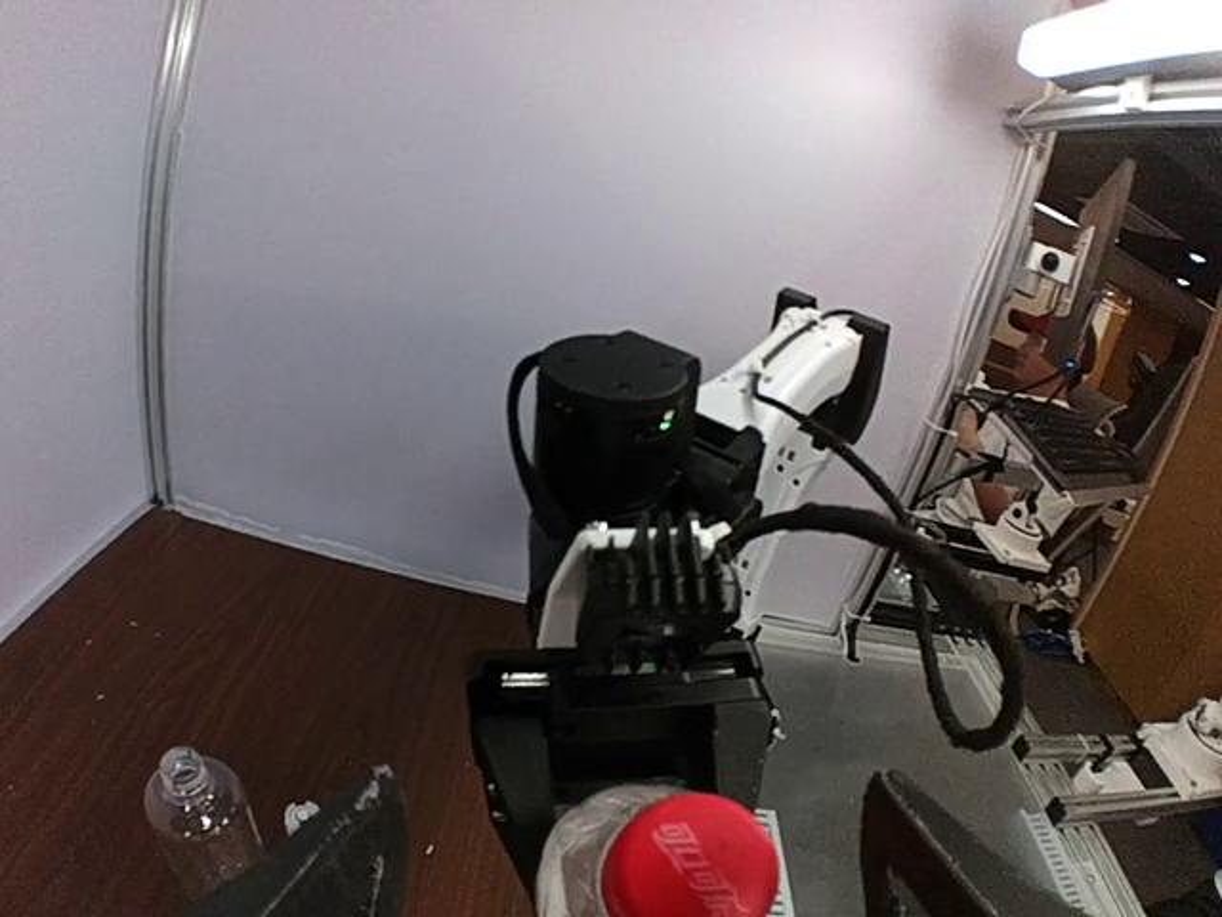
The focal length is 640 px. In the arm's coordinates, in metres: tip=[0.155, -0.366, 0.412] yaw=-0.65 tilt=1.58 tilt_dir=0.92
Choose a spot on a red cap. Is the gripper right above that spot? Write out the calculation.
Red cap: pixel (694, 858)
Going straight down, the gripper lands at: (622, 843)
Error right in the image ≈ 0.013 m
Error up in the image ≈ -0.002 m
Image right, in the arm's axes = (cos(yaw), sin(yaw)) = (cos(-0.65), sin(-0.65)) = (0.796, -0.605)
Image up, in the arm's axes = (-sin(yaw), cos(yaw)) = (0.605, 0.796)
Move = error right * image right + error up * image up = 0.013 * (0.796, -0.605) + (-0.002) * (0.605, 0.796) = (0.009, -0.009) m
Goal = tip + move = (0.155, -0.366) + (0.009, -0.009) = (0.164, -0.375) m
Length of the move = sqrt(0.009^2 + (-0.009)^2) = 0.013 m
Lined up (within 0.02 m)? 0.013 < 0.02, so yes
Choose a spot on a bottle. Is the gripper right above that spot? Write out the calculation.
Bottle: pixel (197, 807)
Going straight down, the gripper lands at: (622, 843)
Error right in the image ≈ -0.203 m
Error up in the image ≈ 0.113 m
Image right, in the arm's axes = (cos(yaw), sin(yaw)) = (cos(-0.65), sin(-0.65)) = (0.796, -0.605)
Image up, in the arm's axes = (-sin(yaw), cos(yaw)) = (0.605, 0.796)
Move = error right * image right + error up * image up = -0.203 * (0.796, -0.605) + 0.113 * (0.605, 0.796) = (-0.093, 0.213) m
Goal = tip + move = (0.155, -0.366) + (-0.093, 0.213) = (0.062, -0.153) m
Length of the move = sqrt((-0.093)^2 + 0.213^2) = 0.232 m
Lined up (within 0.02 m)? 0.232 >= 0.02, so no
